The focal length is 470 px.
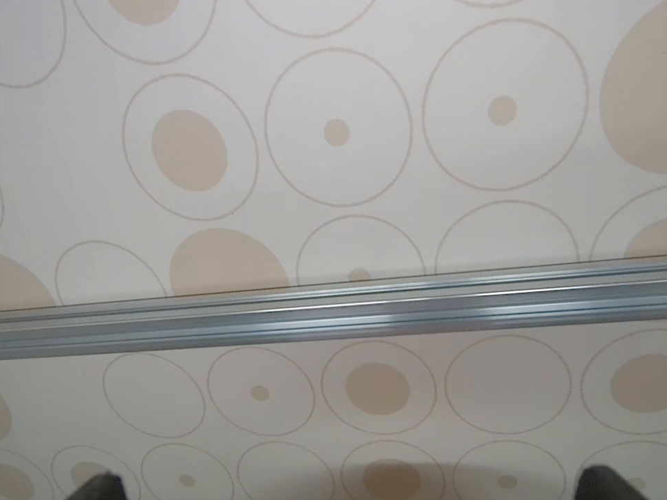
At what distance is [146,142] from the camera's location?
0.350 meters

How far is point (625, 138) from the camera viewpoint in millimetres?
292

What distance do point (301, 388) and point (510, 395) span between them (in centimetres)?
18.6

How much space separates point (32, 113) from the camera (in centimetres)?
35.5

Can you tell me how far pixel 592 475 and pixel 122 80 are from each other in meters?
0.350

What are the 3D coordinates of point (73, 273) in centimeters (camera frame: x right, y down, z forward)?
(-22.7, 1.8, 41.8)

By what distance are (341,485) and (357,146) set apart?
336mm

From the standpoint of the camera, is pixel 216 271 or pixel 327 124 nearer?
pixel 327 124

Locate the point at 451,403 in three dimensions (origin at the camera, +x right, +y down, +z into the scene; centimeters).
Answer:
(10.6, 12.7, 41.6)

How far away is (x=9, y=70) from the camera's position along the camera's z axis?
34.3cm

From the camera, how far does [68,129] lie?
35.7 centimetres

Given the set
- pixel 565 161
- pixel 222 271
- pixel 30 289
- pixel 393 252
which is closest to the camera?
pixel 565 161

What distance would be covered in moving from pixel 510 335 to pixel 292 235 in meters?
0.191

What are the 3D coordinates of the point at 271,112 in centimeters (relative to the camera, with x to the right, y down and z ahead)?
(-4.2, -9.1, 32.4)

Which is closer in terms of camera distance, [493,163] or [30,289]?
[493,163]

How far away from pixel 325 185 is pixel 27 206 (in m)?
0.252

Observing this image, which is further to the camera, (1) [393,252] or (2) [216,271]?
(2) [216,271]

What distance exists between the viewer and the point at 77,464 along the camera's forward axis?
538mm

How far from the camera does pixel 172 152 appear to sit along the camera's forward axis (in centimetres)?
35.1

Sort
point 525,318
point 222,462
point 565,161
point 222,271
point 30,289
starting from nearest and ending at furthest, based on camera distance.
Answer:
point 565,161 → point 525,318 → point 222,271 → point 30,289 → point 222,462

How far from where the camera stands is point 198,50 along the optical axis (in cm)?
31.4

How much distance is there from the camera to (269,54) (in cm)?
30.7

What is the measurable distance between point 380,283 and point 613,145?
0.598 feet
